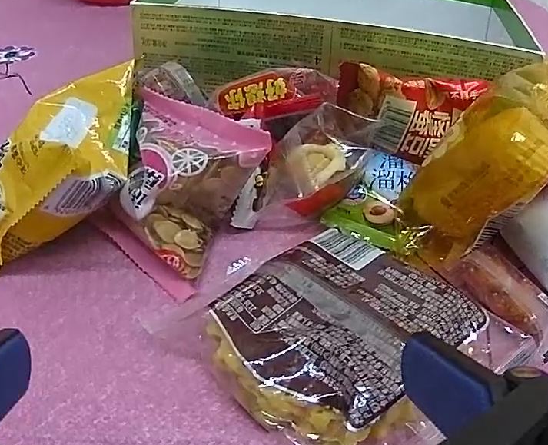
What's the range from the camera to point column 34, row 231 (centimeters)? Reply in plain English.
Point column 34, row 231 has a depth from the camera of 23.5 cm.
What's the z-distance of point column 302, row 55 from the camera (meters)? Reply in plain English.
From the viewpoint of this photo, point column 302, row 55 is 0.355 m away.
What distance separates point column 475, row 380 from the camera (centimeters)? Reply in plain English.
Point column 475, row 380 is at a depth of 10.4 cm.
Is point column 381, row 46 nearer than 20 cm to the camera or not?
no
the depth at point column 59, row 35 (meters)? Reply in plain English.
Point column 59, row 35 lies at roughly 0.505 m from the camera.
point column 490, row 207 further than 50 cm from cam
no
